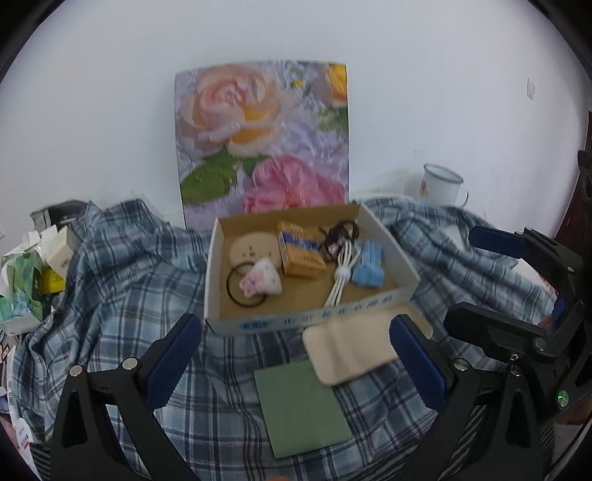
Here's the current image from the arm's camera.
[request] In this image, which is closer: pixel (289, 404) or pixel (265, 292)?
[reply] pixel (289, 404)
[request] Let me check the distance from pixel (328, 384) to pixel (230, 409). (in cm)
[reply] ~9.8 cm
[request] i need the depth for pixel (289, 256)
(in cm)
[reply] ~27.4 cm
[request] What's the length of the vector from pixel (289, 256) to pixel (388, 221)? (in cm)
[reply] ~19.7 cm
